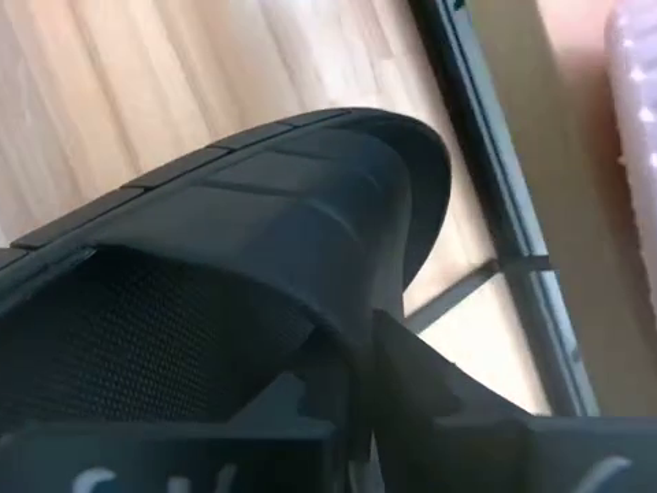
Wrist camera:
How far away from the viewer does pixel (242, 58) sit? It's roughly 0.220 m from the lens.
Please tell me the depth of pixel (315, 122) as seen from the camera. Estimated at 0.146 m.
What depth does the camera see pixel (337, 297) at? The depth is 0.091 m.
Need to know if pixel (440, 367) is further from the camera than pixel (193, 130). no
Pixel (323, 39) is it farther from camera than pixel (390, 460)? yes
